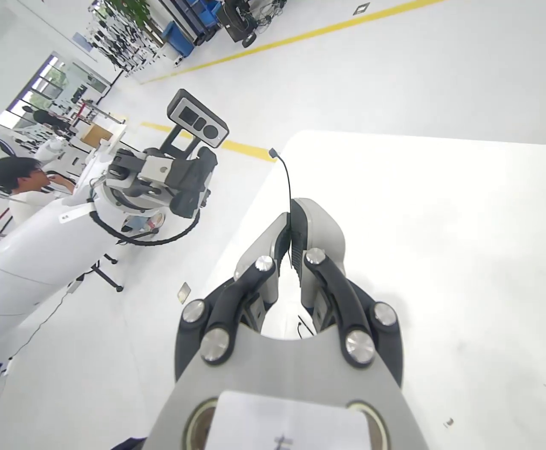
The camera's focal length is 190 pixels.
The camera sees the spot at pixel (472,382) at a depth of 0.22 m.
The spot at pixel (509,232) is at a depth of 0.25 m.
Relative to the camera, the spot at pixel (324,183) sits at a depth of 0.44 m.
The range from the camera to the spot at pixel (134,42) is 4.45 m.
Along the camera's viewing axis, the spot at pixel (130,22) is 4.05 m out.
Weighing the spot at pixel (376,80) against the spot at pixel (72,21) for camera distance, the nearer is the spot at pixel (376,80).
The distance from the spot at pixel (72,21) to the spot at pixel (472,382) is 7.87 m.
